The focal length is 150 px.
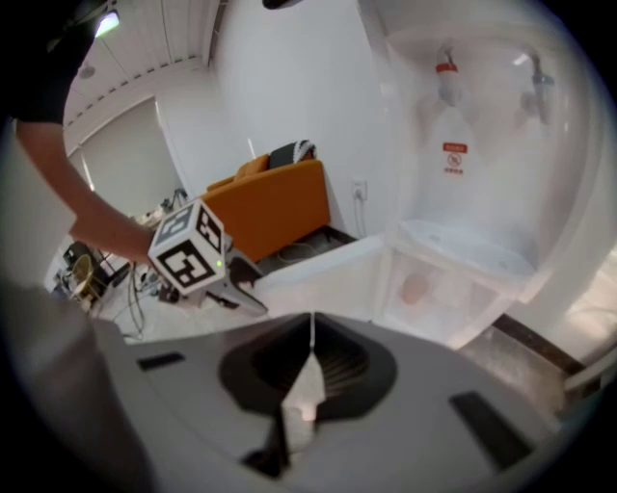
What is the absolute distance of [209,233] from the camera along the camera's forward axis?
0.148m

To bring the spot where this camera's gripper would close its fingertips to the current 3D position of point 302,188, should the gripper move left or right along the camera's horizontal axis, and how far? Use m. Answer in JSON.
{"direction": "left", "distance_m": 0.051}

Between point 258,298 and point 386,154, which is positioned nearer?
point 258,298

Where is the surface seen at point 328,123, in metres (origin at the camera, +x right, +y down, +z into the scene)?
(0.067, -0.542, 0.554)

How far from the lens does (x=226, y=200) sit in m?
0.528

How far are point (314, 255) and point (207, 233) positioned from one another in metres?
0.783

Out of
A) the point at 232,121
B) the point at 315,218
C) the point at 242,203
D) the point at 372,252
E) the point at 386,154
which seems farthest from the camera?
the point at 232,121

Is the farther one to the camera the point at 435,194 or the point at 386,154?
the point at 386,154

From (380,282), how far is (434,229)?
0.202m

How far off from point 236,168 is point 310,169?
2094 mm

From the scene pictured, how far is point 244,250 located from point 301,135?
2.370ft

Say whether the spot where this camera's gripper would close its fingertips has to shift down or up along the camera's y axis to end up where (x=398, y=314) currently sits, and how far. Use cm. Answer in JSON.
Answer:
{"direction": "down", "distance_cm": 20.9}

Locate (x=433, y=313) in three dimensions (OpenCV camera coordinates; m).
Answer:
(0.401, 0.241, 0.375)

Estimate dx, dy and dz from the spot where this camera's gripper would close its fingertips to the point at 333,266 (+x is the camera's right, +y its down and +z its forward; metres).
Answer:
(0.044, -0.006, 0.167)

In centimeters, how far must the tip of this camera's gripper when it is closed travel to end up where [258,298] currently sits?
16.7

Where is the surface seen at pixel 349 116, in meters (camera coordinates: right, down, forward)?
(0.142, -0.499, 0.458)

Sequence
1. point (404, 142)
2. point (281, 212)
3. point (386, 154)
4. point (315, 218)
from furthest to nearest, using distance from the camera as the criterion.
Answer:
point (315, 218)
point (281, 212)
point (386, 154)
point (404, 142)

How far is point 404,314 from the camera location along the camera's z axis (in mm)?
438

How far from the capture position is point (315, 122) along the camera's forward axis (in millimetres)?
603

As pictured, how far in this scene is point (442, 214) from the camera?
18.5 cm

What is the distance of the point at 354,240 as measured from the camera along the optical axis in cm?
83.2

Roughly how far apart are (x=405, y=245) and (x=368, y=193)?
0.422 meters

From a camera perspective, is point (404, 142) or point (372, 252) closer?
point (404, 142)

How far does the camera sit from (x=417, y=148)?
164mm

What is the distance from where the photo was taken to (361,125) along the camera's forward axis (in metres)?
0.447

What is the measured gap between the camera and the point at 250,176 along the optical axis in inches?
22.66

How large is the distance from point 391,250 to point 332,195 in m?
0.588
